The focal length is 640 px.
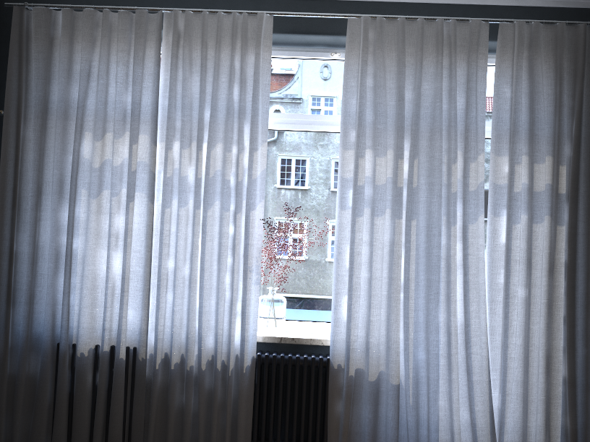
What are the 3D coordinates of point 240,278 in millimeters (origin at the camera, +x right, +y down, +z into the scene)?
(-325, 342, 3801)

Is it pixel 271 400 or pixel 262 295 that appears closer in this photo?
pixel 271 400

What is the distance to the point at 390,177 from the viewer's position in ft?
12.5

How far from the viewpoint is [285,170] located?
421cm

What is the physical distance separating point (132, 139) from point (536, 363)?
2.69 m

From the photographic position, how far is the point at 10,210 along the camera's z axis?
3.83m

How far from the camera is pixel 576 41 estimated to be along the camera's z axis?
12.6 feet

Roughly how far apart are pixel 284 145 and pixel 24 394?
2.22m

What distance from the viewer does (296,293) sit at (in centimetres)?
416

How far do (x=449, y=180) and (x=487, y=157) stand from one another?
1.95 feet

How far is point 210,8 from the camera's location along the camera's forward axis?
405 cm

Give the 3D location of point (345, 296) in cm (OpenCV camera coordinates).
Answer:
(30, 44, 377)

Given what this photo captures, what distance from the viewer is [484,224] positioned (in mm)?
3786

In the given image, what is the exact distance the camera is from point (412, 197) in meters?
3.75

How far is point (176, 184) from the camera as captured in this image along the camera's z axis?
151 inches

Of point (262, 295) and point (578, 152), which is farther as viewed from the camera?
point (262, 295)

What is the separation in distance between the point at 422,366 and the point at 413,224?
0.83 meters

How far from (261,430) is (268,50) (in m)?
2.26

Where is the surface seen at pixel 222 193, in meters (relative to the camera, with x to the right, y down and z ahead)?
(-0.43, -0.16, 3.79)

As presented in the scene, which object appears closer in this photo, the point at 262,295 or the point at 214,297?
the point at 214,297

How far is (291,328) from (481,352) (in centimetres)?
118
